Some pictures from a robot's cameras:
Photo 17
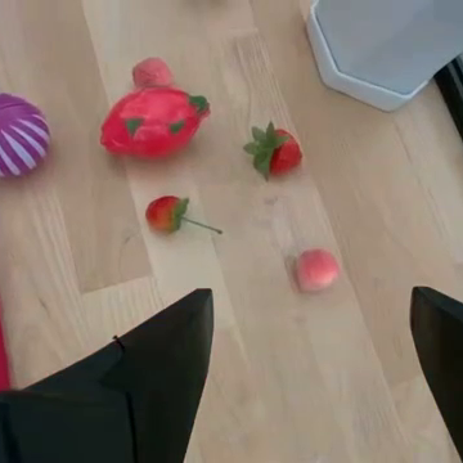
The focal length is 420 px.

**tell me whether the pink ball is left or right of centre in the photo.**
Right.

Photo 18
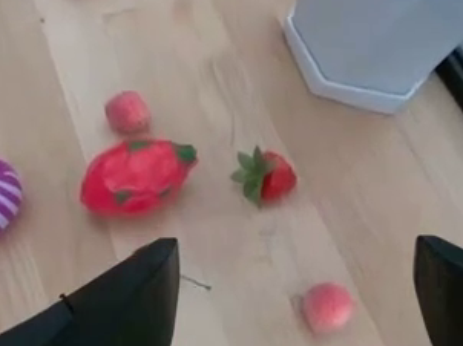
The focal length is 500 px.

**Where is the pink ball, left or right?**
Right.

